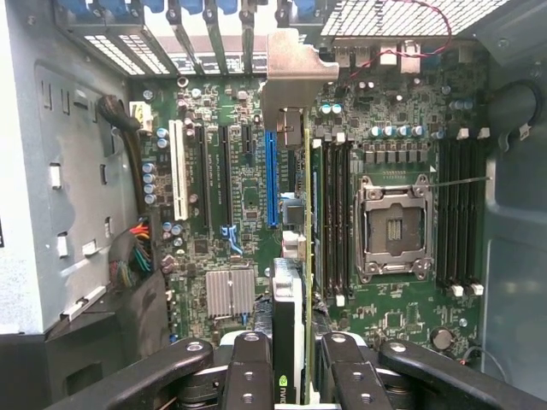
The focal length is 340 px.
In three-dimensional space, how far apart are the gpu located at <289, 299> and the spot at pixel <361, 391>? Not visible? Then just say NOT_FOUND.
Straight line: 0.050 m.
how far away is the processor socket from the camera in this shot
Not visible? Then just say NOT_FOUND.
Approximately 0.318 m.
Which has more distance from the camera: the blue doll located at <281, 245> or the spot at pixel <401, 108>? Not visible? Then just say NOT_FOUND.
NOT_FOUND
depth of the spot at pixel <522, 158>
Estimated at 0.280 m.
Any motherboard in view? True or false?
true
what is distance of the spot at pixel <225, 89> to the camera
Around 0.297 m.
